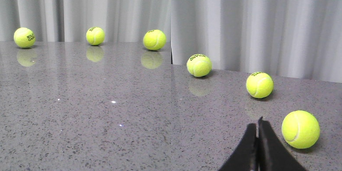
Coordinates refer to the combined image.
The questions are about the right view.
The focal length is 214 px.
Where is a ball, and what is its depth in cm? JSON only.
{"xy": [300, 129], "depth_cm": 35.6}
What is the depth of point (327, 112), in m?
0.498
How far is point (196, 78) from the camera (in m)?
0.616
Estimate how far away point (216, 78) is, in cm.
62.7
